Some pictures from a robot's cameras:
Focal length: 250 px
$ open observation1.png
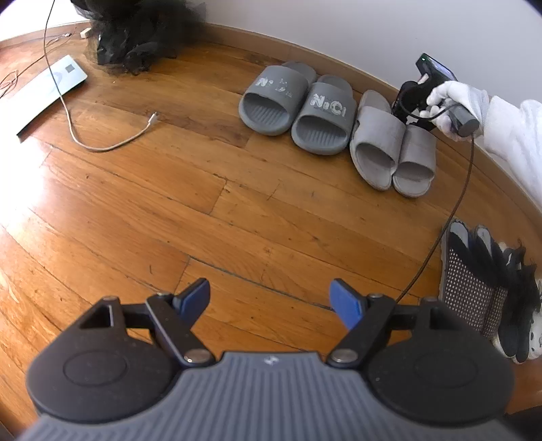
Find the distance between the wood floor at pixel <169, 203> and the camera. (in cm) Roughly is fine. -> about 32cm
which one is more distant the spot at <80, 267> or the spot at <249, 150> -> the spot at <249, 150>
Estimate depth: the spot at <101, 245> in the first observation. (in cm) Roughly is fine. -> about 28cm
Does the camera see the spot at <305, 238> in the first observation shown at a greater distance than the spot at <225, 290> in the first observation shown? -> yes
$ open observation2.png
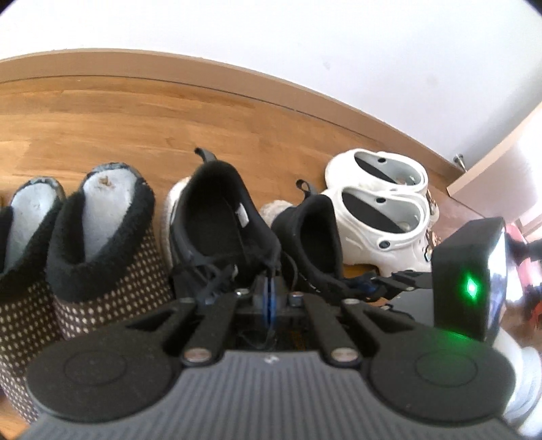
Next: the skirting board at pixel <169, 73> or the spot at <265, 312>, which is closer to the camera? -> the spot at <265, 312>
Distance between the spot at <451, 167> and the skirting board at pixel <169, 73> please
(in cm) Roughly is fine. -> about 86cm
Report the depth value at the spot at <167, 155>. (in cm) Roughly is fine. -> about 28cm
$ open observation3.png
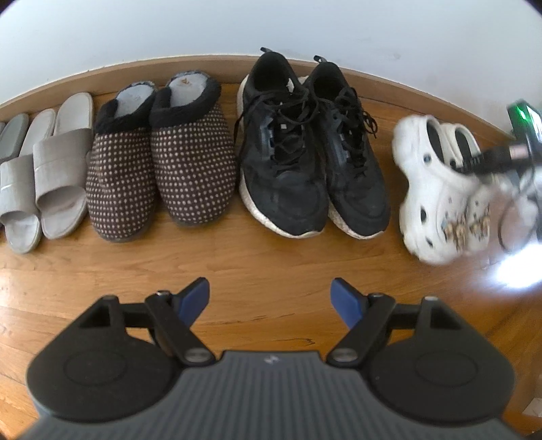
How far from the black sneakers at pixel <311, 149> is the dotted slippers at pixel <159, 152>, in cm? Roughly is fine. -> about 18cm
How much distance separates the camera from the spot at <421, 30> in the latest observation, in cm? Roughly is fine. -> about 27cm
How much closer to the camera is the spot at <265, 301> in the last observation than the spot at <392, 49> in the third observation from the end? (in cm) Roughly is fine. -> 12cm
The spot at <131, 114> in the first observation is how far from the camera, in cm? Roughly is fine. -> about 37cm
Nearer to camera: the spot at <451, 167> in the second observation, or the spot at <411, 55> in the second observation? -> the spot at <411, 55> in the second observation
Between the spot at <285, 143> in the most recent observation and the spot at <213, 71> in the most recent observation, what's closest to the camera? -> the spot at <285, 143> in the most recent observation
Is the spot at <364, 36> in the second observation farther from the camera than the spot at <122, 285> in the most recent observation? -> yes
